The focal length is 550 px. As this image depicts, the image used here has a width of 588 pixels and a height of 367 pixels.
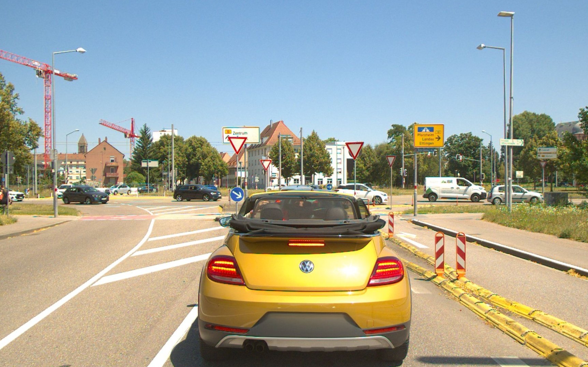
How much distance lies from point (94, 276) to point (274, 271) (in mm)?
6449

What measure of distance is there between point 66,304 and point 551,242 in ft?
37.3

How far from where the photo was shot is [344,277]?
4.18 metres

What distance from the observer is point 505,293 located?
7940 mm

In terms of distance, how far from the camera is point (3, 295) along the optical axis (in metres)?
8.24

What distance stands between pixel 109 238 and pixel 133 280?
343 inches

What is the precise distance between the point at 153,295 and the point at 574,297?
589 centimetres

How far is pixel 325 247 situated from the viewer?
4367mm

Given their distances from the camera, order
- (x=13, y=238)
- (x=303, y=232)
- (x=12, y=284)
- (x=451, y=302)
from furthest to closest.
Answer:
(x=13, y=238) → (x=12, y=284) → (x=451, y=302) → (x=303, y=232)

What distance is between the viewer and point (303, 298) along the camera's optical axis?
13.3 feet

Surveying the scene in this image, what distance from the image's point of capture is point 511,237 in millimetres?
15029

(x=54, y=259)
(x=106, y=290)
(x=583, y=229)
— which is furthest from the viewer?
(x=583, y=229)

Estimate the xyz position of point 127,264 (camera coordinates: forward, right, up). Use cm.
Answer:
(1108, -331, -153)

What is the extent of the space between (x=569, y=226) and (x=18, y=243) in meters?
15.7

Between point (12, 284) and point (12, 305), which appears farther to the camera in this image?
point (12, 284)

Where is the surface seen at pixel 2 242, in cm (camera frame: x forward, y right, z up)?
(1709, -887, -171)

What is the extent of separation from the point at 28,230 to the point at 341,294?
1932 cm

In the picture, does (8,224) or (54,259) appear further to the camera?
(8,224)

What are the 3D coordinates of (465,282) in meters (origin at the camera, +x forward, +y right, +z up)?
(8.51, 2.67, -1.47)

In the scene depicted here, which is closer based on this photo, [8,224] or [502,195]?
[8,224]

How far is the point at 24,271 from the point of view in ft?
35.3

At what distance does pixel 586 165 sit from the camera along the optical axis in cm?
2482

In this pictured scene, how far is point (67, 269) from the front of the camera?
1064cm
